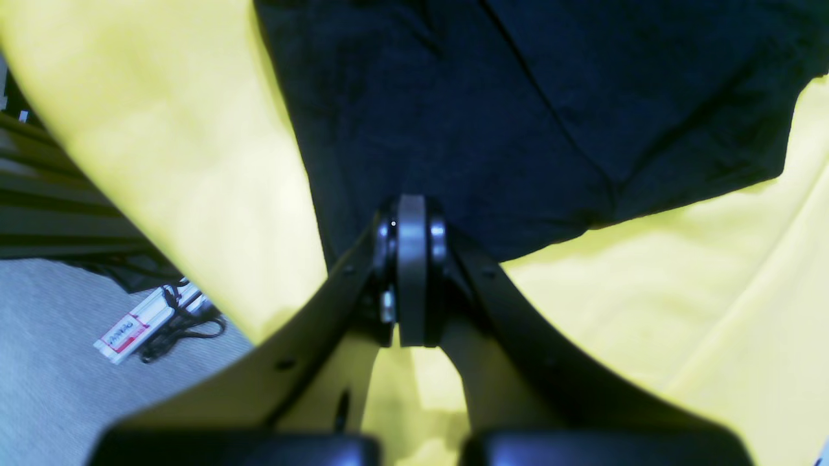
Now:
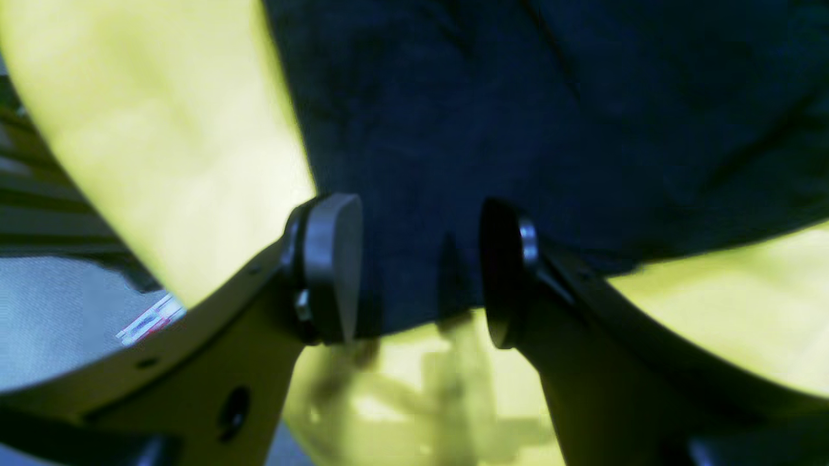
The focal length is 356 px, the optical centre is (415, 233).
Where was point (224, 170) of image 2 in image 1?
[228, 164]
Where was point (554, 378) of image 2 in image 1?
on the gripper
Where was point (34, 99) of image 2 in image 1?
[46, 103]
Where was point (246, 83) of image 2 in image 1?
[243, 86]
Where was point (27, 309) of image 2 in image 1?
[1, 323]
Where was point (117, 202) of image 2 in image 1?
[133, 197]
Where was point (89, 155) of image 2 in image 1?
[103, 155]
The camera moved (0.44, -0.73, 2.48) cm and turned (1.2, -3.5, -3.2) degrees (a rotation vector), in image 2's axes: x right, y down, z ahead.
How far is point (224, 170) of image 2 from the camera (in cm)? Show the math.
In image 1: (228, 164)
Lens distortion: small
Corrected for the turn = (228, 164) rotated by (-1.2, 3.5, 3.2) degrees = (259, 164)
Shift in x = 259 - 224 = 35 px
Pixels from centre = 259 - 415 = -156 px
Depth = (focal length * move right - pixels from centre * move ahead) / shift = (356 * 0.44 - (-156) * 2.48) / 35 = (156.64 - (-386.88)) / 35 = 543.52 / 35 = 15.5 cm
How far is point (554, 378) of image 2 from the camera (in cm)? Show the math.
In image 1: it moves with the camera, so can't triangulate
Estimated depth ~ 8.2 cm
